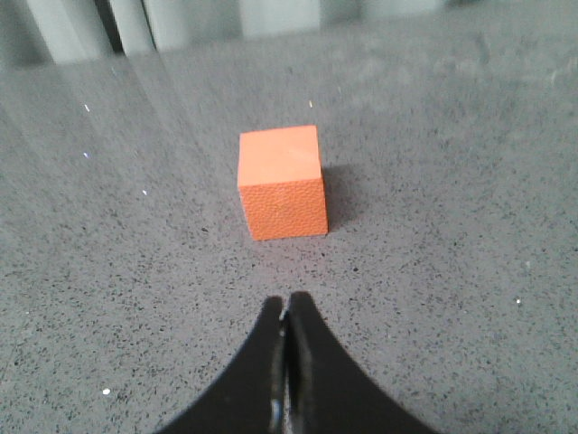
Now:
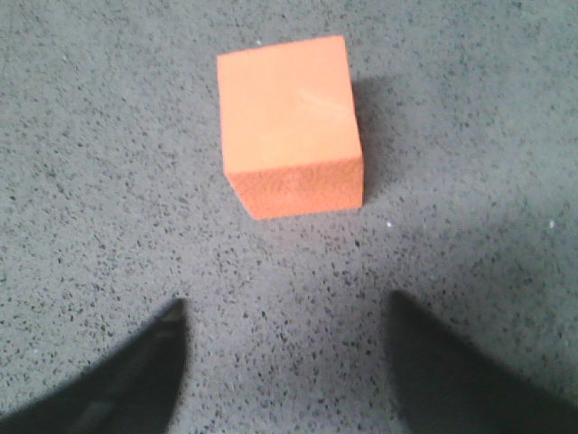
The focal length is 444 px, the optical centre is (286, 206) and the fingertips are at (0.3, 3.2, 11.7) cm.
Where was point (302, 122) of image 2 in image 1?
[288, 162]
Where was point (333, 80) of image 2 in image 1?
[308, 143]
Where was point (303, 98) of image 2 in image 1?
[289, 151]
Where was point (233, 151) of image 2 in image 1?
[244, 175]
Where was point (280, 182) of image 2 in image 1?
[271, 197]
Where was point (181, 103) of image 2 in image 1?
[211, 177]
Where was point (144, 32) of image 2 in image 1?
[192, 140]
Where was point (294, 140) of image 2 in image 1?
[282, 170]
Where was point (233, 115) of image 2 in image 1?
[246, 159]
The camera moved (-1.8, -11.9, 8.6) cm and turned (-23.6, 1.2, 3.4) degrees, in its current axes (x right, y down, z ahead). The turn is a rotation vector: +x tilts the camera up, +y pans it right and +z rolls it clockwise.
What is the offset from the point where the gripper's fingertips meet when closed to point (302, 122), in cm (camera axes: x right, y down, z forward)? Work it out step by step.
Match in image 1: (288, 162)
Lens distortion: small
With the camera's turn undone = (288, 162) rotated by (23.6, -1.2, -3.4) degrees = (269, -42)
Parallax in y = -42 - 122 = -164 px
Pixels from centre = -42 - 206 = -248 px
Depth = (focal length * move down - pixels from centre * move ahead) / parallax = (444 * (-11.9) - (-248) * 8.6) / (-164) = (-5283.6 - (-2132.8)) / (-164) = -3150.8 / (-164) = 19.2 cm
Right of the camera = (x - centre x) * depth / focal length = (302 - 286) * 19.2 / 444 = 0.7 cm
Down from the camera = (y - centre y) * depth / focal length = (122 - 206) * 19.2 / 444 = -3.6 cm
From the fingertips = (right, down, depth) - fingertips = (0.7, -3.6, 19.2) - (0.3, 3.2, 11.7) = (0.4, -6.8, 7.5) cm
Between the fingers? no
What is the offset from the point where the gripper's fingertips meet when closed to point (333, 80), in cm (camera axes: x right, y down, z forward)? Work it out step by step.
Match in image 1: (308, 143)
Lens distortion: small
With the camera's turn undone = (308, 143) rotated by (23.6, -1.2, -3.4) degrees = (291, -69)
Parallax in y = -69 - 80 = -149 px
Pixels from centre = -69 - 206 = -275 px
Depth = (focal length * move down - pixels from centre * move ahead) / parallax = (444 * (-11.9) - (-275) * 8.6) / (-149) = (-5283.6 - (-2365)) / (-149) = -2918.6 / (-149) = 19.6 cm
Right of the camera = (x - centre x) * depth / focal length = (333 - 286) * 19.6 / 444 = 2.1 cm
Down from the camera = (y - centre y) * depth / focal length = (80 - 206) * 19.6 / 444 = -5.6 cm
From the fingertips = (right, down, depth) - fingertips = (2.1, -5.6, 19.6) - (0.3, 3.2, 11.7) = (1.8, -8.8, 7.9) cm
Between the fingers? no
